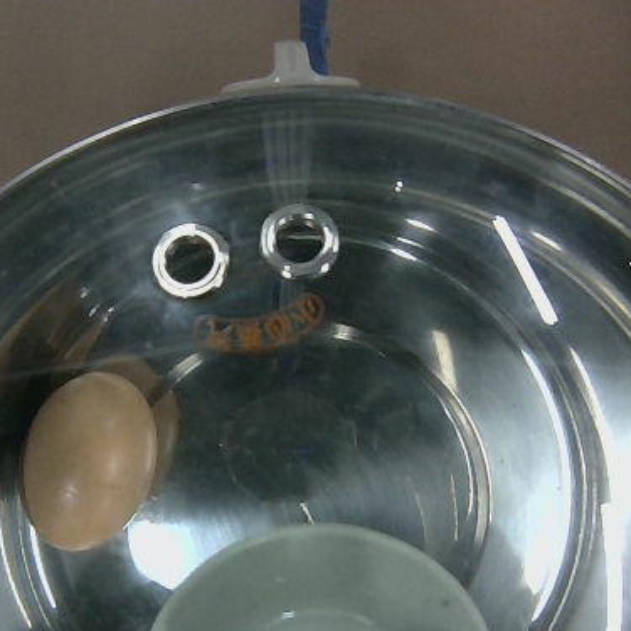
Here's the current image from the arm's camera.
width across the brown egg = 4.1 centimetres
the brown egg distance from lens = 23.9 centimetres
